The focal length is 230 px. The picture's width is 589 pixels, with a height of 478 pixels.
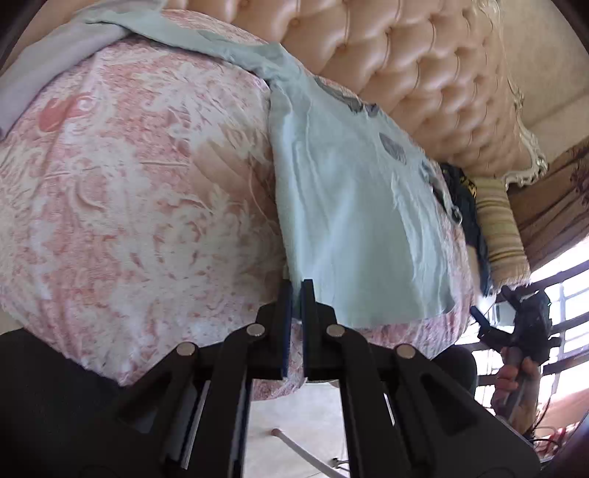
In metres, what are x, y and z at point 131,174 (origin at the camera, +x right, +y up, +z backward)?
(-0.121, 0.045, -0.131)

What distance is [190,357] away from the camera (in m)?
0.062

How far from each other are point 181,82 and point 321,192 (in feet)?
0.637

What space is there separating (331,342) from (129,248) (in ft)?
0.438

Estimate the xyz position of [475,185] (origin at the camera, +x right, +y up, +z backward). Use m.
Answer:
(0.837, 0.233, -0.805)

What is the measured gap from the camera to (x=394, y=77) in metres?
0.506

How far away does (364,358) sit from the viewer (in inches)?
2.53

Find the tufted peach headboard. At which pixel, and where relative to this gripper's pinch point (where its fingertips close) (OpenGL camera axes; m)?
(423,74), offset (0.390, 0.527, -0.350)

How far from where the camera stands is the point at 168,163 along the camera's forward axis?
0.152 metres

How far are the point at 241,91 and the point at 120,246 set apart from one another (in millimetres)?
220

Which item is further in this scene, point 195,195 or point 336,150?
point 336,150

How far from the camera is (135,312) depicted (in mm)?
113

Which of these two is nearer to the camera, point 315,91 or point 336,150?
point 336,150

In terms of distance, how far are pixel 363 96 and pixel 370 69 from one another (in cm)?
9.6

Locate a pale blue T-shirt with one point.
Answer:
[353, 206]

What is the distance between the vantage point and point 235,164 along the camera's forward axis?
0.189 meters

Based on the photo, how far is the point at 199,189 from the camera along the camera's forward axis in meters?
0.162

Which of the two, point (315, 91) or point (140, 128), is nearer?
point (140, 128)

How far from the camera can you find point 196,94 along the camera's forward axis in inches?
7.42

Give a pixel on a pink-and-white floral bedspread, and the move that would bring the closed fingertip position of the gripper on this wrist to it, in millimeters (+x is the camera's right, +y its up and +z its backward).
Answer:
(129, 177), offset (-121, 77, 1)
